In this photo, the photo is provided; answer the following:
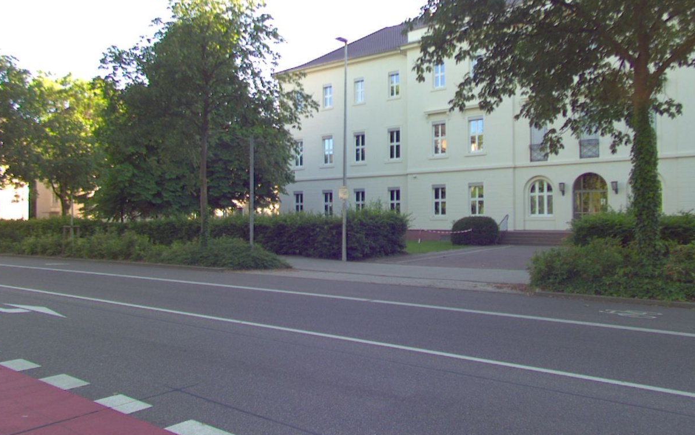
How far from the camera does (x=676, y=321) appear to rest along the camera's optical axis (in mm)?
9064

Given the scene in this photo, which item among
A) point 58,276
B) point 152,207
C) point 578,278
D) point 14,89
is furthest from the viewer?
point 152,207

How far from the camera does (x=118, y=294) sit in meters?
11.8

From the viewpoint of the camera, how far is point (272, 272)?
18613 millimetres

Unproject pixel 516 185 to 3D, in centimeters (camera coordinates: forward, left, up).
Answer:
(3463, -1000, 183)

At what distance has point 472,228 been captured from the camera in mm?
30611

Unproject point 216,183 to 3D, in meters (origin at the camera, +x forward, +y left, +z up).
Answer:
(32.97, 7.55, 1.90)

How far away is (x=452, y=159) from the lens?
37158mm

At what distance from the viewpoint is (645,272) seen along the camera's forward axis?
11.8m

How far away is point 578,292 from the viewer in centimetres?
1201

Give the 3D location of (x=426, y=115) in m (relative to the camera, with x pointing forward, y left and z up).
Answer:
(38.17, -5.22, 6.52)

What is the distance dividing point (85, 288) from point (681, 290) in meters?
12.2

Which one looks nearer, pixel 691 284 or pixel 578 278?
pixel 691 284

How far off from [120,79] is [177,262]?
6.74m

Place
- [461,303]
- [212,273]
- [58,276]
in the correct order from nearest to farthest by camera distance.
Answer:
[461,303] → [58,276] → [212,273]

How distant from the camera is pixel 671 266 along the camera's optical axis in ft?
37.2

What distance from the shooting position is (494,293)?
12.7m

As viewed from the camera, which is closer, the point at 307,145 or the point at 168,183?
the point at 168,183

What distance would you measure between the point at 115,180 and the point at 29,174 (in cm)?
427

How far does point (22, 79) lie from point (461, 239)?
24.2 meters

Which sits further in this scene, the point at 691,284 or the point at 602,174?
the point at 602,174

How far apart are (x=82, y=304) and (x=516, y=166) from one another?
2890 centimetres

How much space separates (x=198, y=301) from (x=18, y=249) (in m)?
20.9
